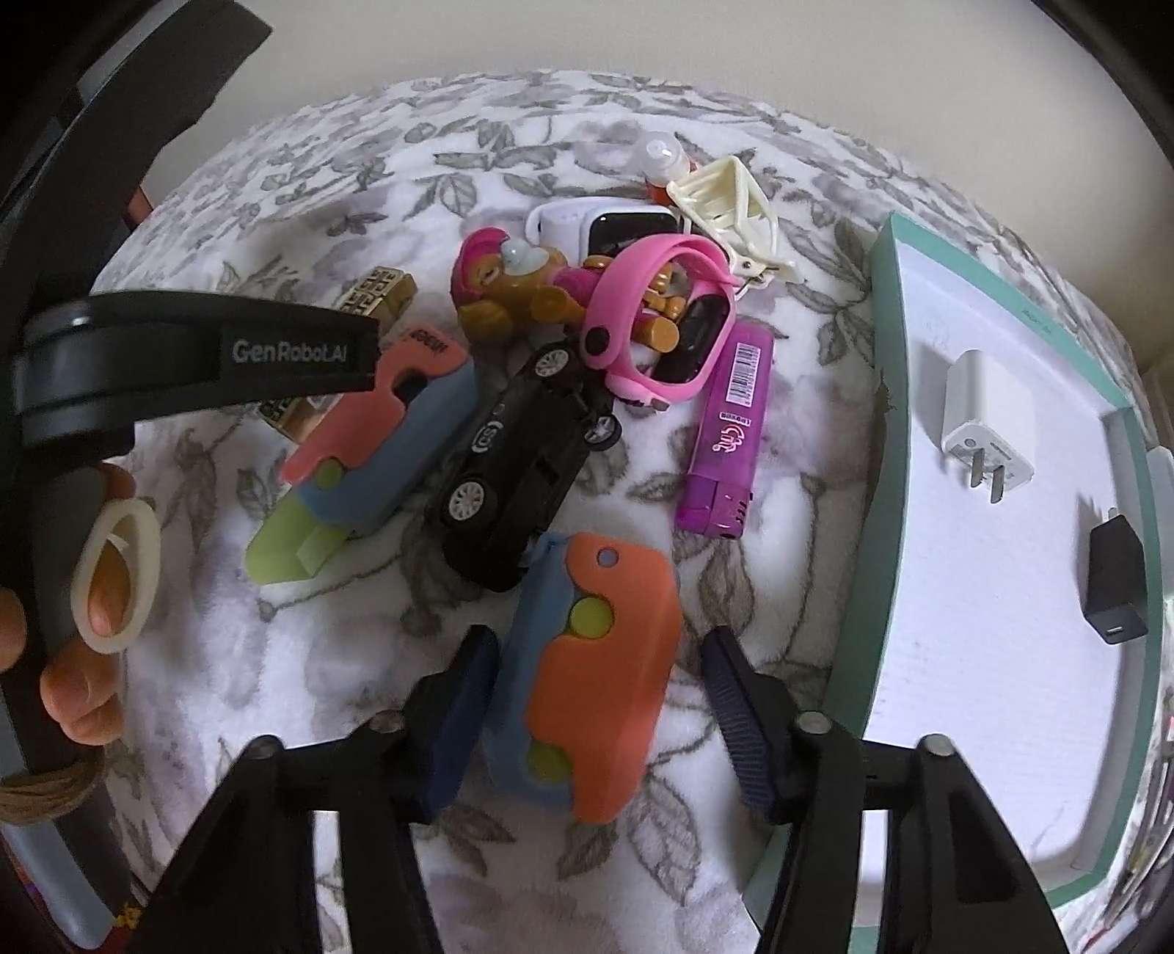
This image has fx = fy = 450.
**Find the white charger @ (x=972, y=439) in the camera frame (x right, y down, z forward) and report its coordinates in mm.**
(138, -28, 120)

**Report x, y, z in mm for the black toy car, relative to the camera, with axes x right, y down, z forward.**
(-22, -6, 107)

